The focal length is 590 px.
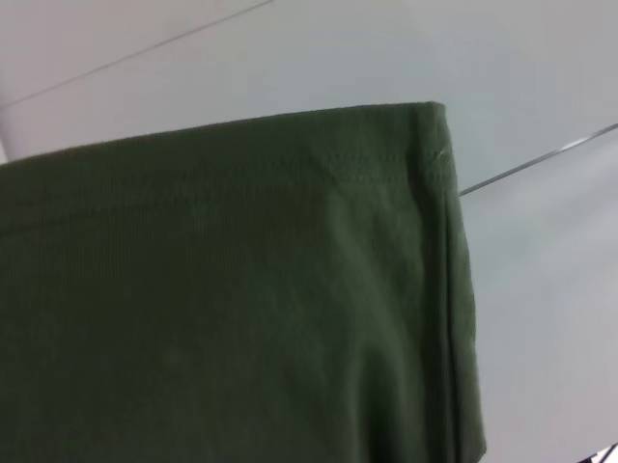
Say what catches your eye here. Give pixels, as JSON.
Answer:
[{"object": "shirt", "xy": [242, 290]}]

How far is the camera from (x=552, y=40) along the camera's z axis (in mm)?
817

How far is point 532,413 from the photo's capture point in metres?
0.75

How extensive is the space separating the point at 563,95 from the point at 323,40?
0.34 metres

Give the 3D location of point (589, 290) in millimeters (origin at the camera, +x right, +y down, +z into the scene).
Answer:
(366, 71, 758)

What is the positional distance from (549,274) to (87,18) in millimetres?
725

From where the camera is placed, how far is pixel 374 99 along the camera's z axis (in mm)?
823

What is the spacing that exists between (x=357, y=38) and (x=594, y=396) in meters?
0.57

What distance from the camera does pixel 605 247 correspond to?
766 mm

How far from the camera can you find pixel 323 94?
82.7 centimetres

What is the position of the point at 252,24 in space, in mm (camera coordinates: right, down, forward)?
(-71, -301, 844)

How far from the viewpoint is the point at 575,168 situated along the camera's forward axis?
77.8cm

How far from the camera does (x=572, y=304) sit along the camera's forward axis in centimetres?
75.8

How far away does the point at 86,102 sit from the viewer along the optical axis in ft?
2.71

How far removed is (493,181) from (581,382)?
276mm
